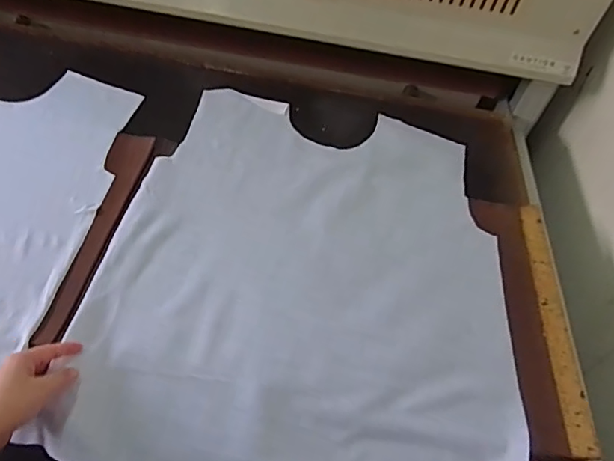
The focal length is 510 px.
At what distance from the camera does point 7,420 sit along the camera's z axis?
410mm

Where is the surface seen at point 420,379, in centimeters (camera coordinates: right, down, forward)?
(13.3, 18.0, 62.4)

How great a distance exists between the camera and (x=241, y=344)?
2.026 ft

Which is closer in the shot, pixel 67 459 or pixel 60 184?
pixel 67 459

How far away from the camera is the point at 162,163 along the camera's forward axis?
80.8 cm

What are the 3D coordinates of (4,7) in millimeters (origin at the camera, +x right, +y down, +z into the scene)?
(-682, -499, 1114)

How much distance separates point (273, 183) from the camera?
32.73 inches

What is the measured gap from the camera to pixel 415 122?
1017mm

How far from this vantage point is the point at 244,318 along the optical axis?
0.647 m

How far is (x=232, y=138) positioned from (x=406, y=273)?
0.375 metres

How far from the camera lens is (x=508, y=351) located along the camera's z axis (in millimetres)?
688

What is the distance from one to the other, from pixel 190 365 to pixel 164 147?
40.1cm

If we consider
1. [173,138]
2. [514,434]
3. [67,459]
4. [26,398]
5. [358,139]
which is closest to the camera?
[26,398]

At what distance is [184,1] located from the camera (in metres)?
1.012

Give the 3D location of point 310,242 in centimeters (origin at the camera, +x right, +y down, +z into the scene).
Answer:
(0.2, 1.9, 76.0)

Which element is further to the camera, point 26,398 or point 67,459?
point 67,459

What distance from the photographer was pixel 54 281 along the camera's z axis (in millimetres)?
627

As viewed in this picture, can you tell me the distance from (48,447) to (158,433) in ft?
0.372

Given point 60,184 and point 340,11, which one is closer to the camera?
point 60,184

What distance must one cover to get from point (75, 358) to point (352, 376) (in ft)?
1.062

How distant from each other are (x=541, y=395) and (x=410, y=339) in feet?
0.544

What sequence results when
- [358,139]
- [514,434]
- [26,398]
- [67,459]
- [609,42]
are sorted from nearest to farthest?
[26,398], [67,459], [514,434], [358,139], [609,42]

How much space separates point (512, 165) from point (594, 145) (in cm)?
16.7
